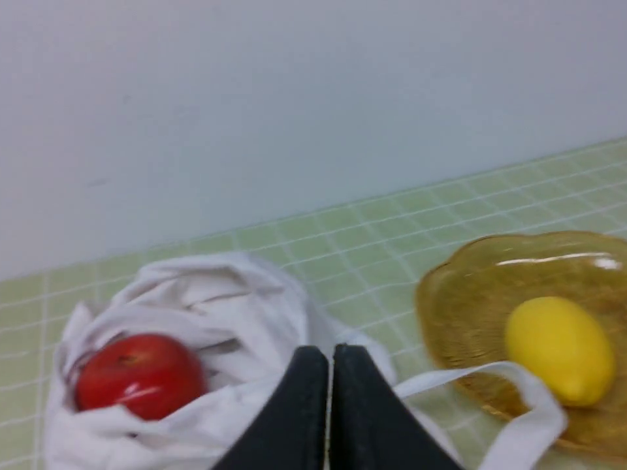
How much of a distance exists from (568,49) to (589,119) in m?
0.110

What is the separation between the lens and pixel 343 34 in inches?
22.27

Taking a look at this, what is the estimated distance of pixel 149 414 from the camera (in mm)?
334

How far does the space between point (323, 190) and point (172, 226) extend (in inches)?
6.60

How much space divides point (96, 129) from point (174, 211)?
0.367ft

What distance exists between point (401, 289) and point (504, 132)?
0.931 ft

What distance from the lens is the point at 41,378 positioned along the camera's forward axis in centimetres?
45.8

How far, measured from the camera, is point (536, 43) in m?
0.656

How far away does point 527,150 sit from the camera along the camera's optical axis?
73.2cm

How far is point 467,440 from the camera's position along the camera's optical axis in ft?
1.263

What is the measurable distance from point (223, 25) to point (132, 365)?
0.310 meters

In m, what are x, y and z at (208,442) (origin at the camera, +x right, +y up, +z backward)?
(-0.057, -0.112, -0.318)

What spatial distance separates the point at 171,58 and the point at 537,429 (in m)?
0.407

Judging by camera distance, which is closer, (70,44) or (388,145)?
(70,44)

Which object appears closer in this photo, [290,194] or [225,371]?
[225,371]

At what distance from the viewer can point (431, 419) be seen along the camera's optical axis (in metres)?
0.397

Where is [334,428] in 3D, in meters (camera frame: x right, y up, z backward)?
(0.004, -0.033, -0.101)

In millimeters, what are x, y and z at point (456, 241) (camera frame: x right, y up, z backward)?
(145, -6, -595)

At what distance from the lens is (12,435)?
411mm

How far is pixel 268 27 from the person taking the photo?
0.535m

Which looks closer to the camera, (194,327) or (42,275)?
(194,327)
